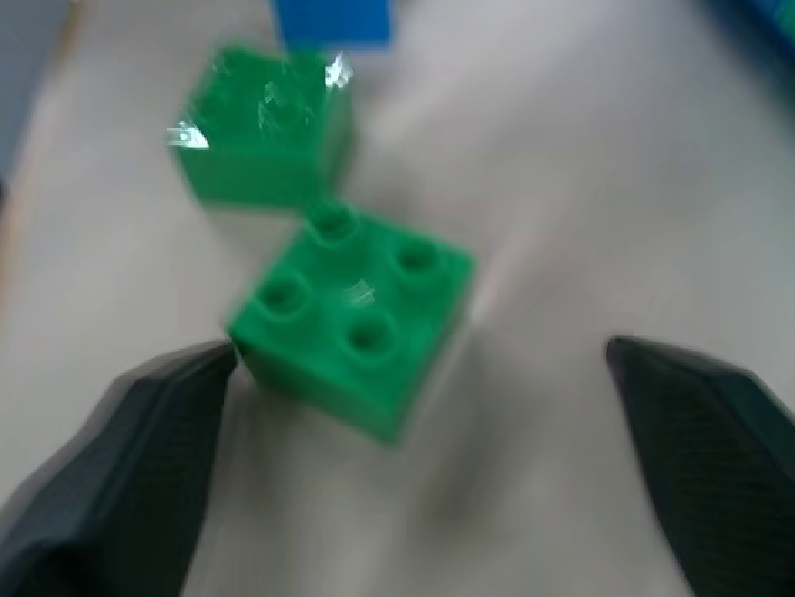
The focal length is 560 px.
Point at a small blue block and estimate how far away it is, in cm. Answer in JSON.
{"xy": [325, 6], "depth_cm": 14.1}
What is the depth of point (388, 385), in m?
0.085
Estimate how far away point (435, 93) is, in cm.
14.3
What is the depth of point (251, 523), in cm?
9.2
